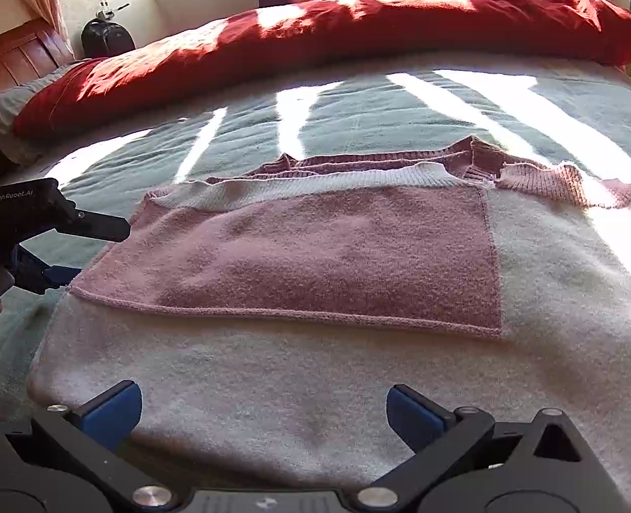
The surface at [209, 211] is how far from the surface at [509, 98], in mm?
About 425mm.
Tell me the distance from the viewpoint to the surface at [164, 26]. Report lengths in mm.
About 2226mm.
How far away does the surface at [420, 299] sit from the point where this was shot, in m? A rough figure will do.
About 0.19m.
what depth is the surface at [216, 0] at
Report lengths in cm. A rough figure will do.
About 210cm.
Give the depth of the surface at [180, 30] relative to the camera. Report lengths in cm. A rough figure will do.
About 227cm.
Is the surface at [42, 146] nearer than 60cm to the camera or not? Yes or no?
No.
